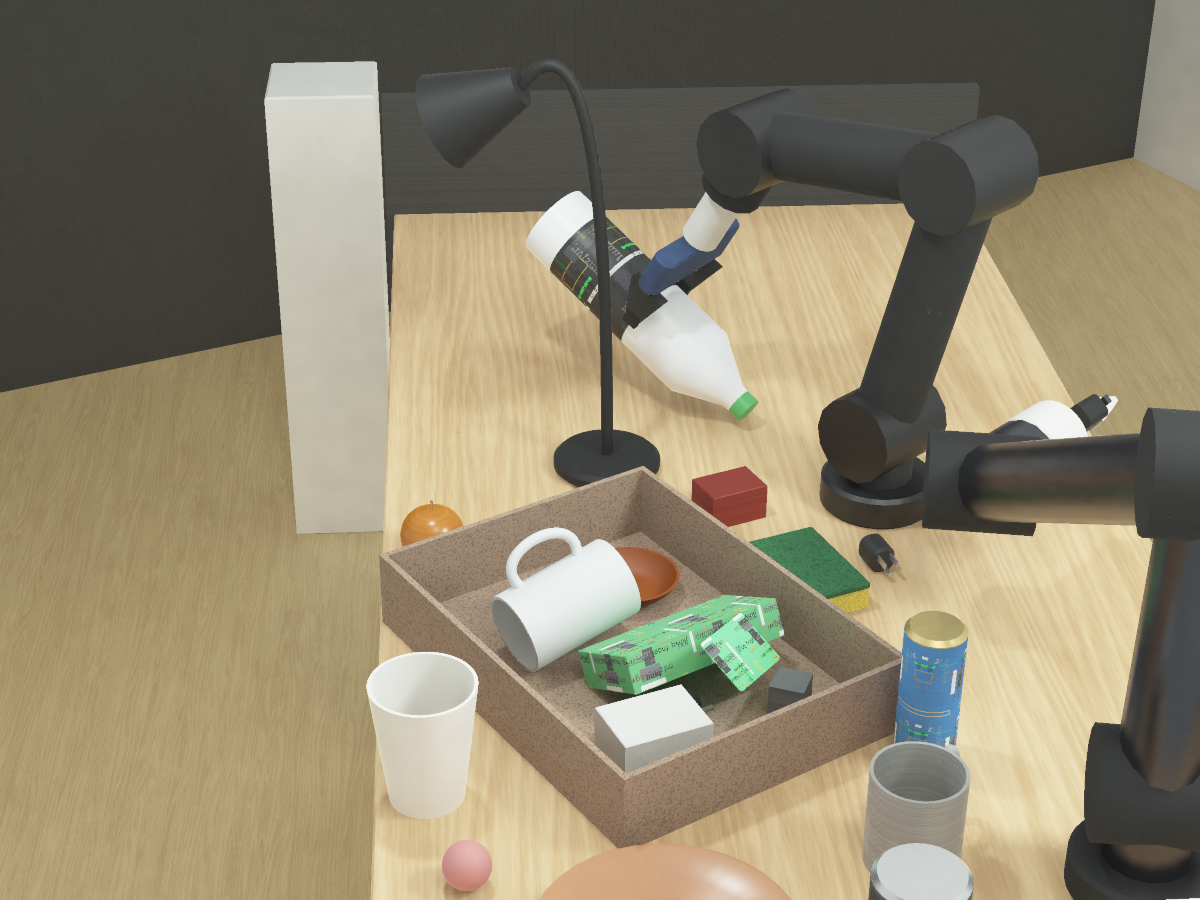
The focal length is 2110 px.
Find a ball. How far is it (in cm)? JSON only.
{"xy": [466, 865], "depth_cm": 164.4}
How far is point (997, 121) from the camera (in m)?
1.956
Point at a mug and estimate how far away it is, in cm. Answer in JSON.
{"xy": [563, 599], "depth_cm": 188.8}
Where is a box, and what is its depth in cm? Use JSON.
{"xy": [672, 644], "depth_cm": 184.8}
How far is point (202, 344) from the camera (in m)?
4.572
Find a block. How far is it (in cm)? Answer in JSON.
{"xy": [788, 688], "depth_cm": 184.7}
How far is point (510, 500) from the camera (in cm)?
219.0
